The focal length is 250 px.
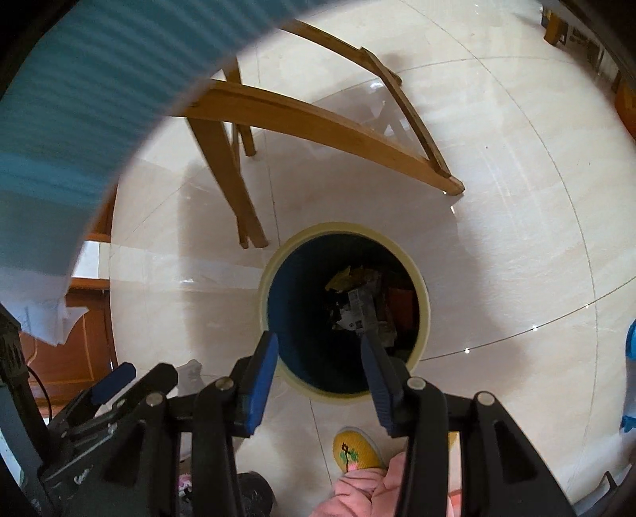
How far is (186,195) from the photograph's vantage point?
32.32 inches

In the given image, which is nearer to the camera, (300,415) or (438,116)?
(438,116)

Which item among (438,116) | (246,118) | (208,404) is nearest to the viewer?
(208,404)

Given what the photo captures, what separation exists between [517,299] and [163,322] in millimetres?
1170

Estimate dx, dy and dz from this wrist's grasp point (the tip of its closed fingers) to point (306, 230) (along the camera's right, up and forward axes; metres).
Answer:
(-0.017, 0.091, 0.178)

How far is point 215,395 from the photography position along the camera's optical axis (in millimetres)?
71

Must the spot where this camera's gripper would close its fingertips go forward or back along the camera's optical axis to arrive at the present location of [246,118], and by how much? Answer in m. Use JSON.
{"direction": "forward", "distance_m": 0.036}

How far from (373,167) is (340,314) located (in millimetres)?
334

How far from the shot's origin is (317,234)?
30.1cm

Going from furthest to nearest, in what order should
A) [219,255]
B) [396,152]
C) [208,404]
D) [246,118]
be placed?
[219,255]
[396,152]
[246,118]
[208,404]

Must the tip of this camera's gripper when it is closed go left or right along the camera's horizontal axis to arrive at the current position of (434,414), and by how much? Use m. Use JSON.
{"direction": "right", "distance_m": 0.036}

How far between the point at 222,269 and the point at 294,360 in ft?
1.489

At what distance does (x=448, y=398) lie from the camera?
0.074 meters

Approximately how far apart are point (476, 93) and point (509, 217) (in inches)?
13.50

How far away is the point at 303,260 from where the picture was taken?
1.198ft

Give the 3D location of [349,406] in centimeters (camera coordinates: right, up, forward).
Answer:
(7.2, -32.0, 52.1)

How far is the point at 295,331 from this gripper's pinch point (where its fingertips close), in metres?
0.278

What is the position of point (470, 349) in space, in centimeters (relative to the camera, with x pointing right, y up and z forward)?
(31.0, -15.6, 41.4)

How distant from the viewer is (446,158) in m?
0.438

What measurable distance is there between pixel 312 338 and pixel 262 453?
53.3 centimetres

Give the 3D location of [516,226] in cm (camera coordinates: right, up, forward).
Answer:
(41.0, 9.8, 37.5)

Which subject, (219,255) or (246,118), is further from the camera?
(219,255)

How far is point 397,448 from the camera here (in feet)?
1.486

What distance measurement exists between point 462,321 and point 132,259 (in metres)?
1.466

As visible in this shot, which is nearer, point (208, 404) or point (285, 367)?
point (208, 404)

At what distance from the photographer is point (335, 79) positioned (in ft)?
1.779

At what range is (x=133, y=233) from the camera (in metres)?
1.079
